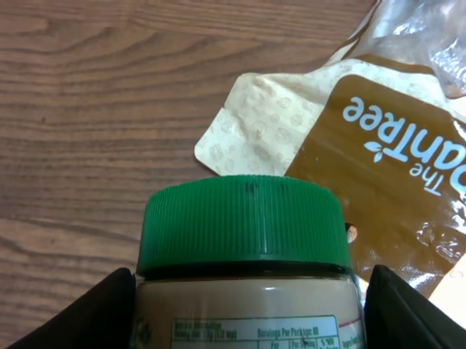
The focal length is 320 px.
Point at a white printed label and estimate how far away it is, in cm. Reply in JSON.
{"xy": [316, 333], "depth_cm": 6.6}
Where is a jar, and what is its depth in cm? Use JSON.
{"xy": [247, 286], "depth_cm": 6.7}
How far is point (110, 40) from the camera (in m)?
0.18
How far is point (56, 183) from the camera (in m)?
0.15
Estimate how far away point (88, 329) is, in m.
0.06
